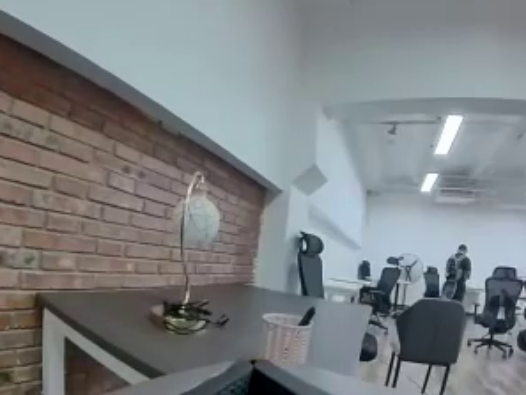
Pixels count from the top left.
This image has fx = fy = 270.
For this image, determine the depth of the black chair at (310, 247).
~1.875 metres.
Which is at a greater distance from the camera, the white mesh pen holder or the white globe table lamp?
The white globe table lamp.
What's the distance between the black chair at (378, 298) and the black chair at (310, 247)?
~2.371 metres.
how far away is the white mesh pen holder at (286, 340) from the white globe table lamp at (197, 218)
~0.392 metres.
